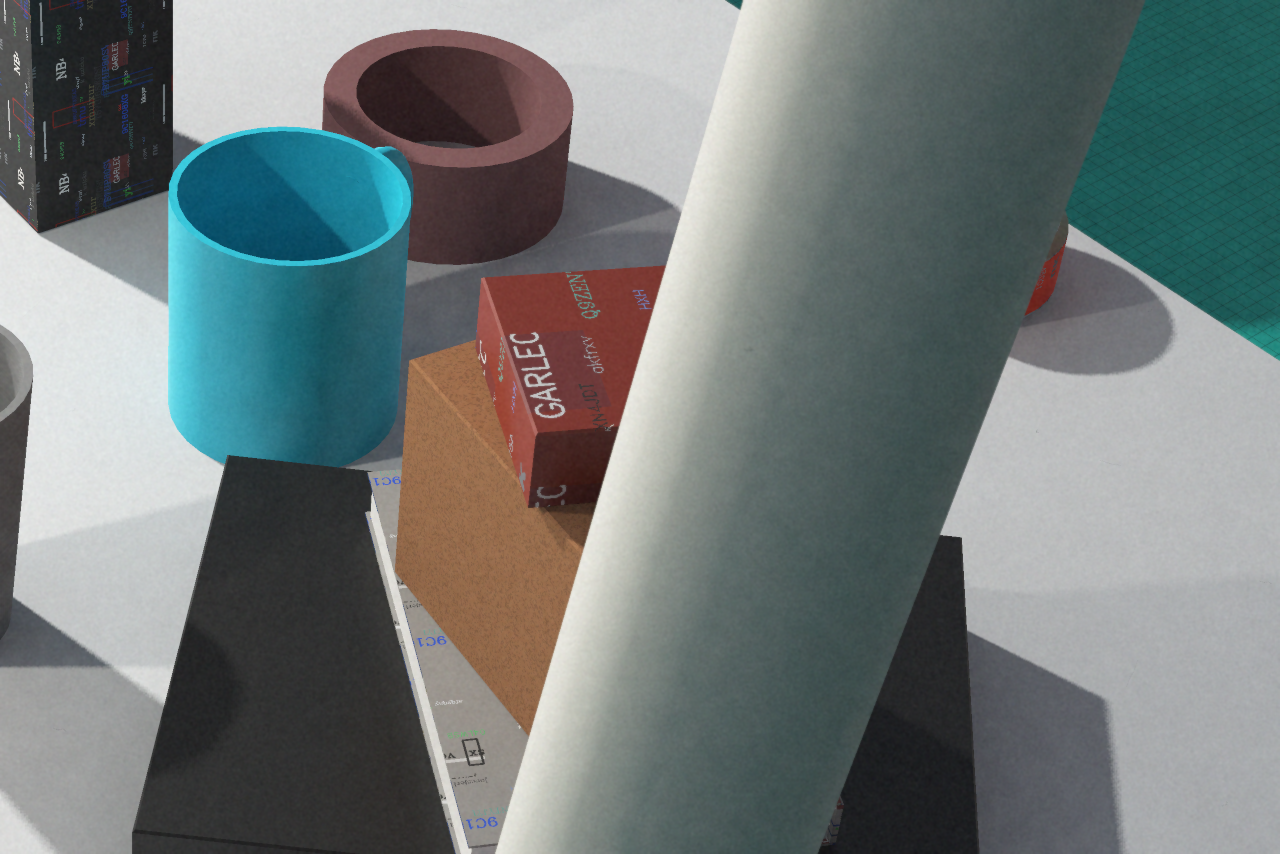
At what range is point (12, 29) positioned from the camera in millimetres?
1109

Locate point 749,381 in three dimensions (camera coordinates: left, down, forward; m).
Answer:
(-0.019, -0.008, 0.496)

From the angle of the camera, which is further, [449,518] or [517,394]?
[449,518]

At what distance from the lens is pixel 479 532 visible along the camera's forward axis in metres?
0.875

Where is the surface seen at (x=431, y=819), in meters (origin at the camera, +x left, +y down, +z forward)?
(0.064, 0.120, 0.883)

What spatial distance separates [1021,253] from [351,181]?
61.4 cm

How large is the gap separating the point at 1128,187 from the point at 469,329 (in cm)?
143.2

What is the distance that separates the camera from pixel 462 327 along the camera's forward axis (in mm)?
1139

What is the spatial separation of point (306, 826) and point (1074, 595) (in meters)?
0.322

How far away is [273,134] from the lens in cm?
106.2

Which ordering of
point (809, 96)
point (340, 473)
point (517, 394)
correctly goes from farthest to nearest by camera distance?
1. point (340, 473)
2. point (517, 394)
3. point (809, 96)

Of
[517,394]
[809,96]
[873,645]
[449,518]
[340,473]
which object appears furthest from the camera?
[340,473]

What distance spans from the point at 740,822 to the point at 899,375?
4.26 inches

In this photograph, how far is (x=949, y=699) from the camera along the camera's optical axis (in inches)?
37.31

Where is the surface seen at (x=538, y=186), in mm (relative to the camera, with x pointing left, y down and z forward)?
(41, -98, 1168)

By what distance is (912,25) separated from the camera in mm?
451

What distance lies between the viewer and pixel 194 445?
41.97 inches

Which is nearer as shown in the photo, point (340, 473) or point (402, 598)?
point (402, 598)

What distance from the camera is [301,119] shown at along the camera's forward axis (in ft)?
4.069

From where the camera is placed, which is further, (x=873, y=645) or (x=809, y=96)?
(x=873, y=645)

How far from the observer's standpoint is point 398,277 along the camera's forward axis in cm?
103.8

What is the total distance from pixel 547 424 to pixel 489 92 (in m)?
0.425

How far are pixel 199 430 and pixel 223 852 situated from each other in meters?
0.230
